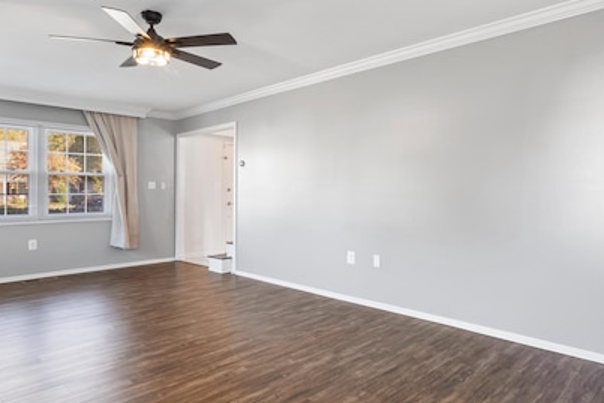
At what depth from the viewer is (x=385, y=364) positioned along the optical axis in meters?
2.79

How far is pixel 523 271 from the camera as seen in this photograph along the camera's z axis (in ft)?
10.5

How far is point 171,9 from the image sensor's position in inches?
111

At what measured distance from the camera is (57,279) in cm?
516

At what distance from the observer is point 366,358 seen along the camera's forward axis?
9.45ft

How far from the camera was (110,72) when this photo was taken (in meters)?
4.22

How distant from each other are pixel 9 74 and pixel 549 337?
5771 millimetres

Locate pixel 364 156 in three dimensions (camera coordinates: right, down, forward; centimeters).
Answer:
(64, -47, 419)

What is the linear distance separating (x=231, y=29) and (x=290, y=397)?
2739 mm

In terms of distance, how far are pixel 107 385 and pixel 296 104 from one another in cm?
355

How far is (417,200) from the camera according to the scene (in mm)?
3804

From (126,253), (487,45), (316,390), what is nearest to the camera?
(316,390)

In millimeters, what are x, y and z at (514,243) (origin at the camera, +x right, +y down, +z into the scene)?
(1676, 333, 3250)

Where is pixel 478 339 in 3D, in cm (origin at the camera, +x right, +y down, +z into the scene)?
(142, 112, 331)

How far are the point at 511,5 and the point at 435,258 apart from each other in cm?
210

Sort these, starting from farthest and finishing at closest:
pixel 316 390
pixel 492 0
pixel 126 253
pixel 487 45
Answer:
1. pixel 126 253
2. pixel 487 45
3. pixel 492 0
4. pixel 316 390

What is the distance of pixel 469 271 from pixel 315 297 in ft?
5.61

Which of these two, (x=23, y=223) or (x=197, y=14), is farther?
(x=23, y=223)

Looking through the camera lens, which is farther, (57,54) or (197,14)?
(57,54)

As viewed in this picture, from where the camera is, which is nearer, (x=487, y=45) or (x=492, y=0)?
(x=492, y=0)

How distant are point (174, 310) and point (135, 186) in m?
2.86

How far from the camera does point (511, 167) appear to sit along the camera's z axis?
3.25m

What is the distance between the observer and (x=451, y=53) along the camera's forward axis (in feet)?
11.7
